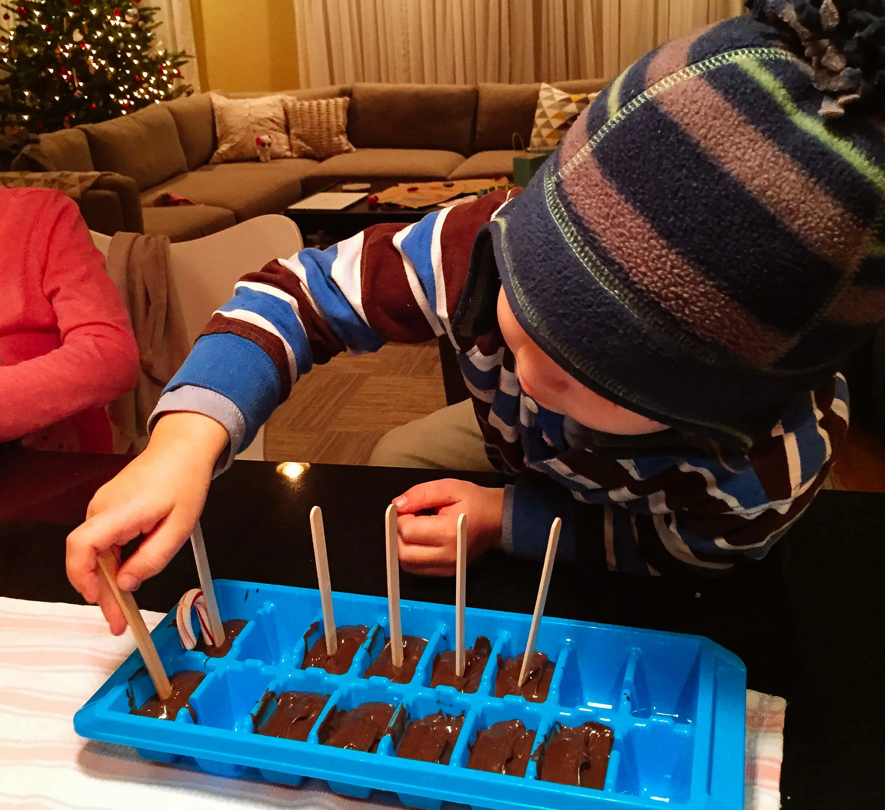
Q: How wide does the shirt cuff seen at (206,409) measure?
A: 6.0 cm
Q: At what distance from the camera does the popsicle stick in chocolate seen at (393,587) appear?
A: 72.4 cm
